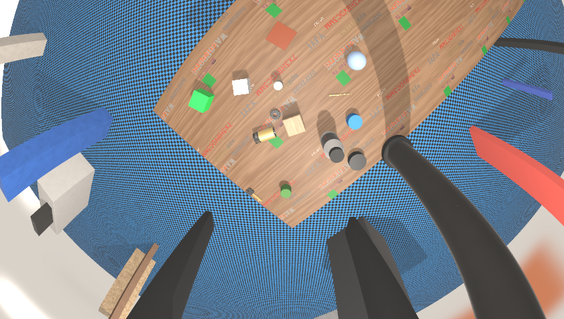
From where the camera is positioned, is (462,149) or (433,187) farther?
(462,149)

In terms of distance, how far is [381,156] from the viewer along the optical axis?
51.3cm

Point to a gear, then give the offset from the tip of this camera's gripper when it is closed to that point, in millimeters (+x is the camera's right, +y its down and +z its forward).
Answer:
(275, 111), offset (-13, -153, 328)

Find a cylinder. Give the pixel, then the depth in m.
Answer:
(278, 85), 0.417 m

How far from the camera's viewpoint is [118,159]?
61.83 inches

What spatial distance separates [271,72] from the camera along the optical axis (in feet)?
1.447

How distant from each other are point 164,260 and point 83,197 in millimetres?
1276

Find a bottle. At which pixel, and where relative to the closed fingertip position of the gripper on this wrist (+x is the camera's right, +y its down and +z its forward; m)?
(332, 146), offset (0.105, -0.072, 0.276)

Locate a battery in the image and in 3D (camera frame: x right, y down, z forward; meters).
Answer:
(264, 135), at (-0.040, -0.055, 0.477)

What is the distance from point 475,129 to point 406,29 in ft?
5.252

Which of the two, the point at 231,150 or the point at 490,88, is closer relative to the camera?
the point at 231,150

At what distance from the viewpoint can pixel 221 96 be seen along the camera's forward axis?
0.466 m

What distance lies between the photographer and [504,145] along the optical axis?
91.6cm

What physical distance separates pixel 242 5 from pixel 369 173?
144.5 cm

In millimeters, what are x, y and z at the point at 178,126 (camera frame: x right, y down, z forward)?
(-270, -86, 501)

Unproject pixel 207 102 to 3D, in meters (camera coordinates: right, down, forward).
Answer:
(-0.167, -0.127, 0.438)

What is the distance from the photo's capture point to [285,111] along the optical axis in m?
0.477

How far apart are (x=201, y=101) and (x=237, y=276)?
7.497 feet

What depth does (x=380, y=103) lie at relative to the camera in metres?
0.456

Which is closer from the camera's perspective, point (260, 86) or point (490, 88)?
point (260, 86)

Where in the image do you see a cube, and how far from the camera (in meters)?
(293, 123), 0.447 meters

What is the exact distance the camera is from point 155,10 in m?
1.053
